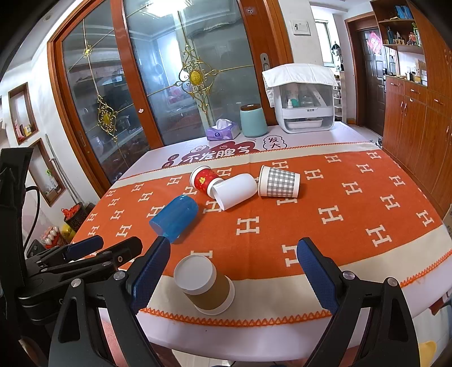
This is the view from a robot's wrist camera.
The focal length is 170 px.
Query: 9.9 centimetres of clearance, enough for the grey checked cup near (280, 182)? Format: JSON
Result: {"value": true}
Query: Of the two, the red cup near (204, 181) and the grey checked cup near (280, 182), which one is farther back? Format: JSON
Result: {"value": "red cup"}
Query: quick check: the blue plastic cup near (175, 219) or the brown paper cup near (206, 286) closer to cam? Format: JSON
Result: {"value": "brown paper cup"}
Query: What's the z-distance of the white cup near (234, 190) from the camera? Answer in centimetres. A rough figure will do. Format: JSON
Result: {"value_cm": 38}
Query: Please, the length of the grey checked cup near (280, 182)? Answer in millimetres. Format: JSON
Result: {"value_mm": 90}
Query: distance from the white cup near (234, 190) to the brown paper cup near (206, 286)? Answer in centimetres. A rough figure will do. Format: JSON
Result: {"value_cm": 23}
